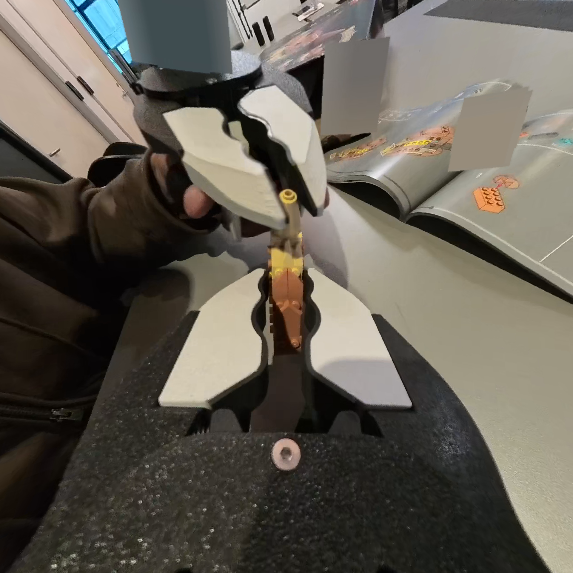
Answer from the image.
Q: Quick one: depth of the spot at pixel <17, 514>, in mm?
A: That's 172 mm.
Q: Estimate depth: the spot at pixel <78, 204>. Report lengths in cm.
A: Close to 29 cm.
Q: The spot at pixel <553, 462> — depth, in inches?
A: Roughly 4 in.
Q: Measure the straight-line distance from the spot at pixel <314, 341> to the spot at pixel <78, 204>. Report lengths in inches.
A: Just about 14 in.
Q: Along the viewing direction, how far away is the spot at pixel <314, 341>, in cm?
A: It's roughly 8 cm from the lens.
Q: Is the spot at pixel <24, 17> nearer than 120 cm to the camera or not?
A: nope
